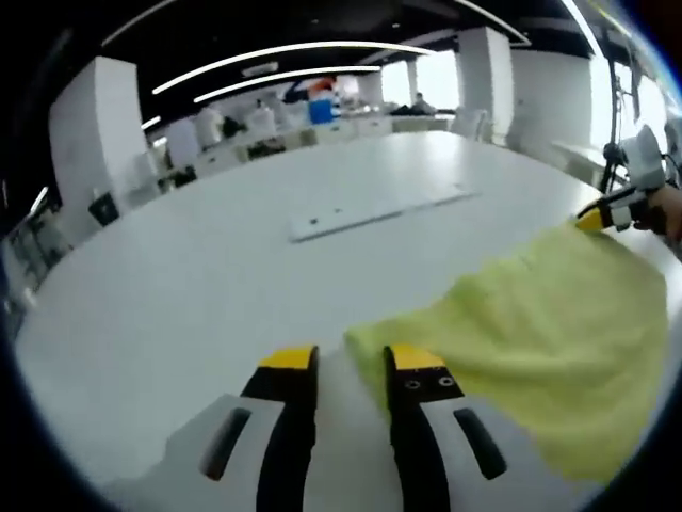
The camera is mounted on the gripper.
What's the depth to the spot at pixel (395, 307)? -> around 0.147 m
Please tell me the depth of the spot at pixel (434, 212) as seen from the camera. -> around 0.249 m
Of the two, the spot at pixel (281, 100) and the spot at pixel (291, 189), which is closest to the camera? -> the spot at pixel (291, 189)
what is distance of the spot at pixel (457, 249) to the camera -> around 0.190 m
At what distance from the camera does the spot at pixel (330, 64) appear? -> around 4.861 m
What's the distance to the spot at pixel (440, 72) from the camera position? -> around 3.737 m
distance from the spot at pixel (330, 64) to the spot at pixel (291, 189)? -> around 6.914 m
